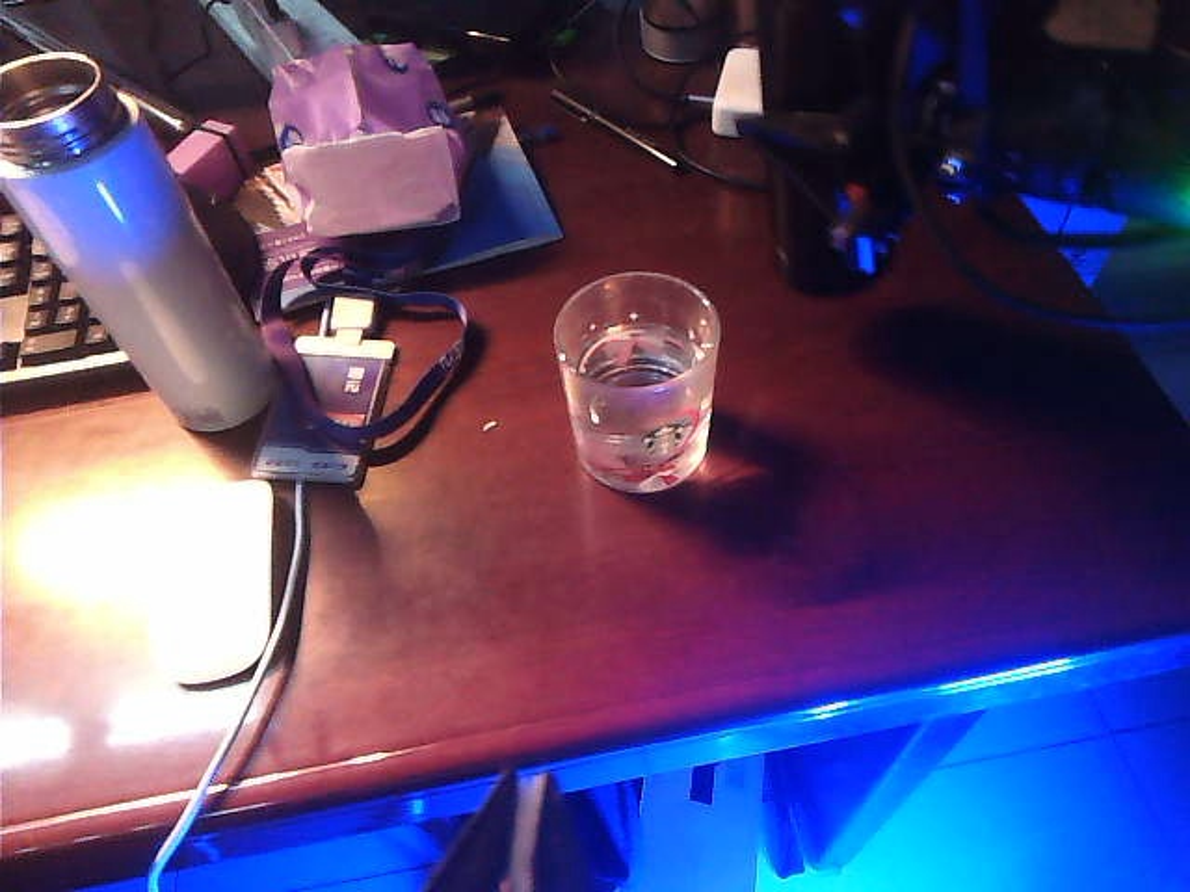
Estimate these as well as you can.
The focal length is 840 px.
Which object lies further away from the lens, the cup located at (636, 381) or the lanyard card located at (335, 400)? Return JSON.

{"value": "lanyard card"}

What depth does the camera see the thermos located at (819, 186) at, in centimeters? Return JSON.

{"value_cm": 35.9}

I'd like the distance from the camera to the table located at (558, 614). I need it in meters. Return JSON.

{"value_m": 0.411}

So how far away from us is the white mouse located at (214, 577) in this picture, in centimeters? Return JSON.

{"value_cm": 42.4}

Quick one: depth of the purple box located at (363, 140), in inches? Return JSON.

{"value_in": 19.5}

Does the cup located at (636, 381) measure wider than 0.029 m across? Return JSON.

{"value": true}

